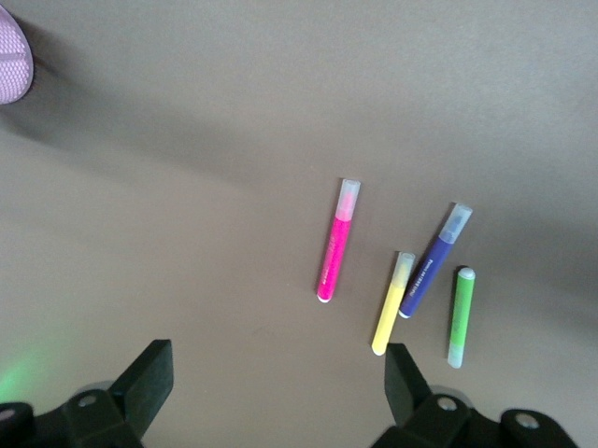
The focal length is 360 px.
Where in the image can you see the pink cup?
[13, 66]

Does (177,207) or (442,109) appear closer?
(442,109)

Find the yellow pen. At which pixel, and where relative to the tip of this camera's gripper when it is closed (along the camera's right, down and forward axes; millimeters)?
(392, 302), offset (104, 15, 206)

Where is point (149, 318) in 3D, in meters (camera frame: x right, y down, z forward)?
(-0.172, 0.103, 0.407)

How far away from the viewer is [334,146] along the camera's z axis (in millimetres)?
305

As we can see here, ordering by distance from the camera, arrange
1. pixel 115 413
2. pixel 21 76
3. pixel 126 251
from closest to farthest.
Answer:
pixel 115 413
pixel 21 76
pixel 126 251

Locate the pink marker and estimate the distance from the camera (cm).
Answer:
[336, 240], 33.7 cm

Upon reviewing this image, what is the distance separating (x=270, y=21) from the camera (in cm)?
26.1

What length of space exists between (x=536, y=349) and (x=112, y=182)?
48.0cm

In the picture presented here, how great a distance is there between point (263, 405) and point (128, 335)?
19.3cm

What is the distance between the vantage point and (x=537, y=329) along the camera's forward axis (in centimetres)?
39.2

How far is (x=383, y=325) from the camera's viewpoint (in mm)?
387

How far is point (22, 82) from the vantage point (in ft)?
0.910

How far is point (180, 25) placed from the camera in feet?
0.870

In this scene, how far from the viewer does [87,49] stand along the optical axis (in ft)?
0.904

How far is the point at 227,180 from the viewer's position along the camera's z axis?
12.74 inches

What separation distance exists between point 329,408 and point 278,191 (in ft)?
1.013

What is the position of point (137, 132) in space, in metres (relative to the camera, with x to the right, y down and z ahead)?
(-0.139, -0.081, 0.305)

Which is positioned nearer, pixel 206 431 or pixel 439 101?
pixel 439 101

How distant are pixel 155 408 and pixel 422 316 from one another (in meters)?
0.319
